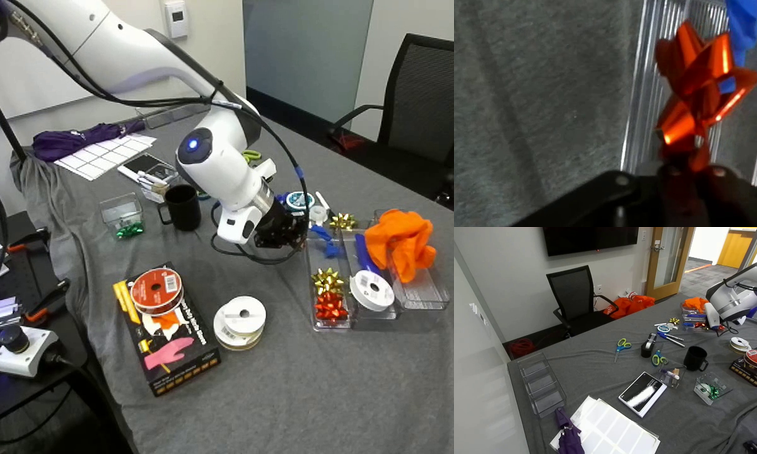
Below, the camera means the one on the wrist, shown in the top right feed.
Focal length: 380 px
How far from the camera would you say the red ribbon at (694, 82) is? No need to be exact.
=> Looks like 13 cm.
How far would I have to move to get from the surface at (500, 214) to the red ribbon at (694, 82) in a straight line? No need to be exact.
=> The distance is about 13 cm.
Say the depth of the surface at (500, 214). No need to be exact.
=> 20 cm, roughly.
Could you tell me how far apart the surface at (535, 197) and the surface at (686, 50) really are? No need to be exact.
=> Roughly 12 cm in a straight line.
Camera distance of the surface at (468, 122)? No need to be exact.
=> Around 18 cm.
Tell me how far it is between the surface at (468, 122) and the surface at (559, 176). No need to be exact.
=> Estimated: 6 cm.
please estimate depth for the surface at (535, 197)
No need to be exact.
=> Close to 21 cm.
